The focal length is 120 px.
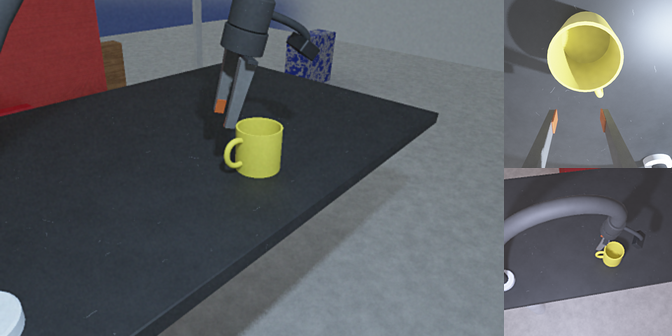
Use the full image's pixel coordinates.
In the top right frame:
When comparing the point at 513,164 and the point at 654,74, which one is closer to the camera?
the point at 654,74

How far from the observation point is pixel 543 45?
211mm

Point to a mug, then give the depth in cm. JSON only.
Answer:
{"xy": [585, 53], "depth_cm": 21.7}

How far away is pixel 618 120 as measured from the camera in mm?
330

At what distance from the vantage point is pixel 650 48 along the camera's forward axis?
0.716 feet

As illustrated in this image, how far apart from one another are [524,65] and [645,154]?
47.0 cm

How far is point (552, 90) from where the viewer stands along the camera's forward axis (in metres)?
0.270

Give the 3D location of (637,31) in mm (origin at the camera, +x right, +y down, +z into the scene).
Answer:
(78, -82, 202)

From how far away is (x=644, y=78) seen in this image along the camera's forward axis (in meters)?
0.254

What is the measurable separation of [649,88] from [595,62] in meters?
0.132

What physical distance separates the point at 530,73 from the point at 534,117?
0.138 metres

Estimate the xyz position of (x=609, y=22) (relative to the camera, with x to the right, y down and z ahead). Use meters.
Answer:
(0.032, -0.094, 0.192)

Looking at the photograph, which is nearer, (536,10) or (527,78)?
(536,10)

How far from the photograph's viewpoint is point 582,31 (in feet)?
0.643

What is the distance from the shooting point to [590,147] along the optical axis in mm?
412

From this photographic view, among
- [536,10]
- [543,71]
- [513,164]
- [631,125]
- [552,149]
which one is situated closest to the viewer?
[536,10]

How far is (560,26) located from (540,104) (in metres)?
0.188

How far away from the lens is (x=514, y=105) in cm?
29.7
